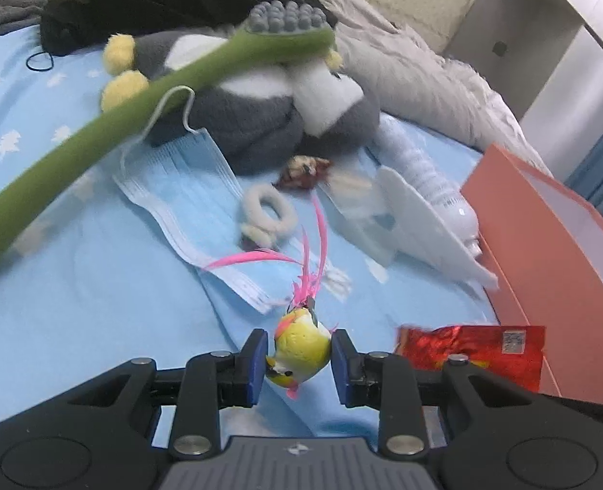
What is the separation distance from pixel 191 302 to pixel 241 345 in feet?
0.14

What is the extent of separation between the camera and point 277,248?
0.935 feet

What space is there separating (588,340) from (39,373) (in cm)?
40.0

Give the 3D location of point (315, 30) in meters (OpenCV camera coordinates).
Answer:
(0.015, -0.220, 0.324)

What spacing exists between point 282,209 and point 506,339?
0.21 meters

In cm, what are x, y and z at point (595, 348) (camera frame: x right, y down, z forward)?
(25.1, 8.6, 22.2)

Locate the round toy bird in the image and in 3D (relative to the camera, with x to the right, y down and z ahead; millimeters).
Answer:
[299, 354], at (-1, 46, 148)

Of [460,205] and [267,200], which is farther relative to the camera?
[460,205]

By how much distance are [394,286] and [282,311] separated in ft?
0.40

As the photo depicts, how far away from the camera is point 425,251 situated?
1.108 ft

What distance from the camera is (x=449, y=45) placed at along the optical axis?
1743 mm

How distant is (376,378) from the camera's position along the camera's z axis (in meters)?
0.10

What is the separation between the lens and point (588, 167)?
1.83 meters

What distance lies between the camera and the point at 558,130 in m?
1.70

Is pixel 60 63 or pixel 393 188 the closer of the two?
pixel 393 188

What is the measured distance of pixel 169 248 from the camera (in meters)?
0.25

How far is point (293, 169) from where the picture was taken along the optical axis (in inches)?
13.66

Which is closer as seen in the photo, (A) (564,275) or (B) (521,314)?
(A) (564,275)
